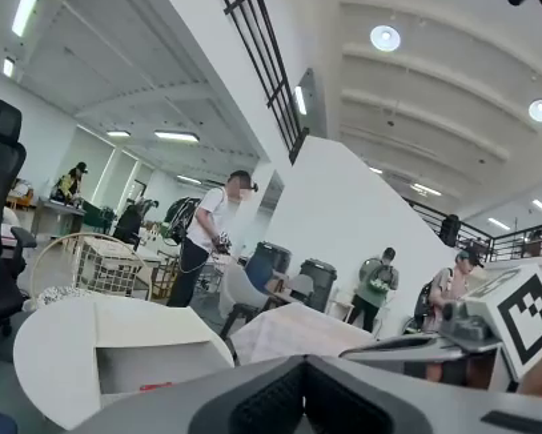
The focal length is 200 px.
The spot at (361,168) sits 3.91 metres from the camera.
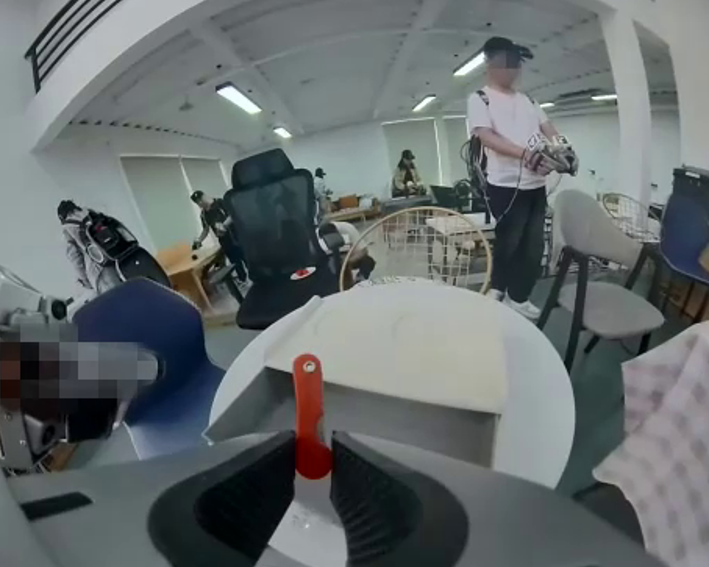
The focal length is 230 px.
The spot at (347,152) sits 5.24 metres from the camera.
